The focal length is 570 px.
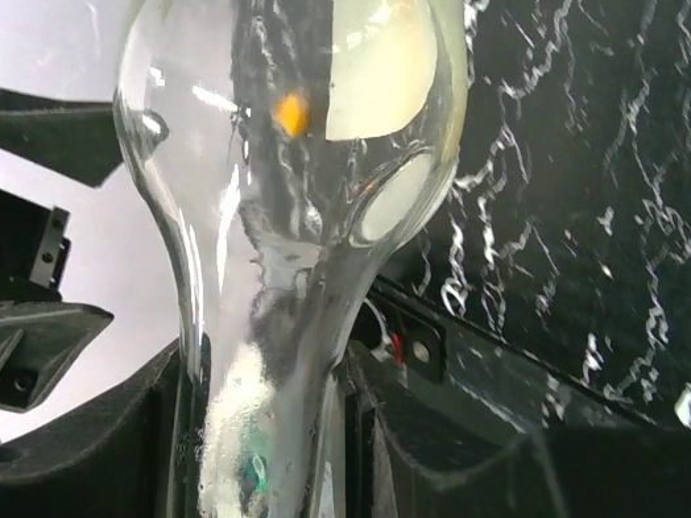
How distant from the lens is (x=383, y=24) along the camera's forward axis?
0.118 meters

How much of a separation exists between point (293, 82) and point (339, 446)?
0.077m

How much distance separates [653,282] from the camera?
0.363 meters

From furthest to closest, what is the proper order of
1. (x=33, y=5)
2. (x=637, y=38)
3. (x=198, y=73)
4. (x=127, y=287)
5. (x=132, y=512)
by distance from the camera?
(x=127, y=287) > (x=33, y=5) > (x=637, y=38) > (x=198, y=73) > (x=132, y=512)

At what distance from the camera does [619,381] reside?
1.339 ft

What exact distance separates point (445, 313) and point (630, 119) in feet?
0.814

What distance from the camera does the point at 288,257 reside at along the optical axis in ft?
0.389

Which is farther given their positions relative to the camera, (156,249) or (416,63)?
(156,249)

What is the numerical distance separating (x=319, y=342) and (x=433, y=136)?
0.165 ft

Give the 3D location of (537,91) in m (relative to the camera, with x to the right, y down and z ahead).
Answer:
(0.122, -0.107, 0.383)

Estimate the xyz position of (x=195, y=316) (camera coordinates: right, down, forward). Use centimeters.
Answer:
(-3.2, 1.2, 11.8)

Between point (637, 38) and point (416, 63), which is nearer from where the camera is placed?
point (416, 63)

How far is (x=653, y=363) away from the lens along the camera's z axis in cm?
38.2

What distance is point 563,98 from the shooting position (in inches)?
14.55

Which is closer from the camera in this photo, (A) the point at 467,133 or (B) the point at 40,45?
(A) the point at 467,133

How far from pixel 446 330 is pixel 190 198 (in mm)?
459

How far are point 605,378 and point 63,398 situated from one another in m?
0.686

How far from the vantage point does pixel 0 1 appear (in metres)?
0.578

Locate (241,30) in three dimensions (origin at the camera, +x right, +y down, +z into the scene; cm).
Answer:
(-2.1, -4.5, 11.3)

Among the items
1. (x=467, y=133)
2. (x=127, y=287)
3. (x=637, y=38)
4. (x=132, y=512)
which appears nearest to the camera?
(x=132, y=512)

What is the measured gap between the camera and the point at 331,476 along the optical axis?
125 mm

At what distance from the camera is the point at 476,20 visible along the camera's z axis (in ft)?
1.315

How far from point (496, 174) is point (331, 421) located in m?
0.344
